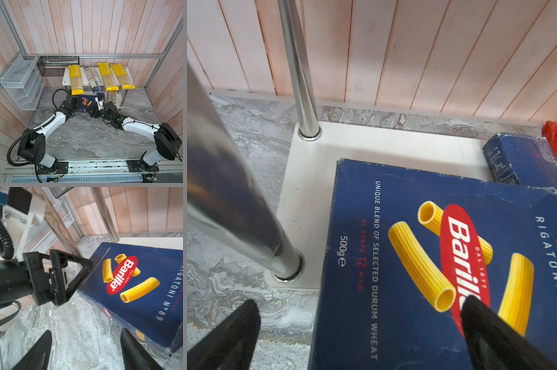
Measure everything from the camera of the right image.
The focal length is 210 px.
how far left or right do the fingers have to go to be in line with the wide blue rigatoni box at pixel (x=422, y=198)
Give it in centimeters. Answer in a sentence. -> Centering the tool tip on the wide blue rigatoni box at pixel (x=422, y=198) calls for a sideways translation of 5.2cm to the right.
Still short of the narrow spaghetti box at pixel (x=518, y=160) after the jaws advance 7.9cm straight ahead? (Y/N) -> Y.
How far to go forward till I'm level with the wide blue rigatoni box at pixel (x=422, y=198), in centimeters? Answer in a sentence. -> In the gripper's forward direction, the gap from the tips to the wide blue rigatoni box at pixel (x=422, y=198) measures 8.4cm.
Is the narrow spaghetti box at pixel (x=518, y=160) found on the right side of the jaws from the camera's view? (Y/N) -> Y.
